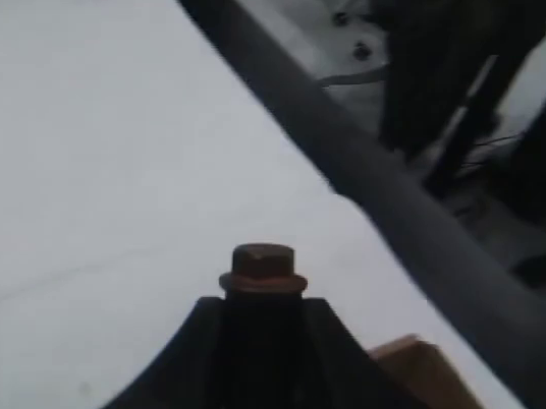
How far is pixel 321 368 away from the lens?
9.0 centimetres

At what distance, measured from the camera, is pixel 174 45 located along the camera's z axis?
0.496 m

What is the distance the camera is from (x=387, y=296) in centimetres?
32.0

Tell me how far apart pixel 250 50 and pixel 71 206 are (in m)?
0.257

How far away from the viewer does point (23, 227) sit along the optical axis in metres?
0.322

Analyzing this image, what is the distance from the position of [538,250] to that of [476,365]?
1.168 meters

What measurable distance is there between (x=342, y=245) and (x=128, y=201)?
151mm

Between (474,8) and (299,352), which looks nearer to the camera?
(299,352)

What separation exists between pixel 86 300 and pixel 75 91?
0.693 ft

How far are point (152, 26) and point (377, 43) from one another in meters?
1.624

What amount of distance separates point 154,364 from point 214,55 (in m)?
0.443

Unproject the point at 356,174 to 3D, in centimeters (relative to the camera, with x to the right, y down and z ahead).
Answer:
(6.6, -2.4, 39.8)

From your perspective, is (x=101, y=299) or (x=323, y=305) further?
(x=101, y=299)

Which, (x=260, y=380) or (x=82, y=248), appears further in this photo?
(x=82, y=248)

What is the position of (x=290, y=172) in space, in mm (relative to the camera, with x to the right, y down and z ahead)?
(14, -25, 389)

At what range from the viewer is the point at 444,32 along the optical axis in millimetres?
1172

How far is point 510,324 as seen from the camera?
0.323m

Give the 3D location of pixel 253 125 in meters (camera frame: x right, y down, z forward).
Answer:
(-0.017, -0.067, 0.423)

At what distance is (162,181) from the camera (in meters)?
0.365

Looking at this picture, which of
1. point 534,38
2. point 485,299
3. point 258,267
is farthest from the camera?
point 534,38

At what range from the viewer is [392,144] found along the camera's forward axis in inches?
53.12

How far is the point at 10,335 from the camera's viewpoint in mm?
273

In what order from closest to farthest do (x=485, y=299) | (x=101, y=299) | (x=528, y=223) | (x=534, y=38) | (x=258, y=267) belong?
(x=258, y=267), (x=101, y=299), (x=485, y=299), (x=534, y=38), (x=528, y=223)
